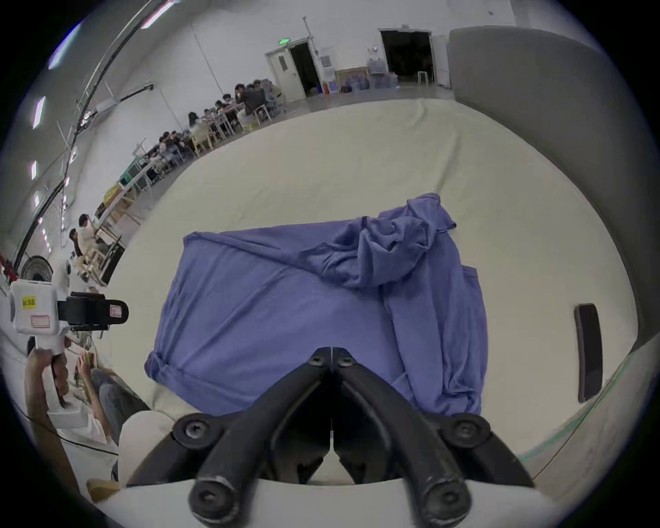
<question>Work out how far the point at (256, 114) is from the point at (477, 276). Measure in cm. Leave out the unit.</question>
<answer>520.3</answer>
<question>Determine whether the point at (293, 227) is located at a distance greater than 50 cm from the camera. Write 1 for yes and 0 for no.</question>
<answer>0</answer>
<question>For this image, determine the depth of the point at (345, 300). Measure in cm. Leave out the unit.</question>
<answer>24.7</answer>
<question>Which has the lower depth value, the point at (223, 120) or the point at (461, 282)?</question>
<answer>point at (461, 282)</answer>
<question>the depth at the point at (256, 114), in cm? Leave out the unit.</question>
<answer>351.0</answer>
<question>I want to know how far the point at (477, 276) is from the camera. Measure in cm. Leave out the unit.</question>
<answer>21.7</answer>
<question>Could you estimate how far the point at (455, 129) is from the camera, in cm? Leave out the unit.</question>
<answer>47.4</answer>
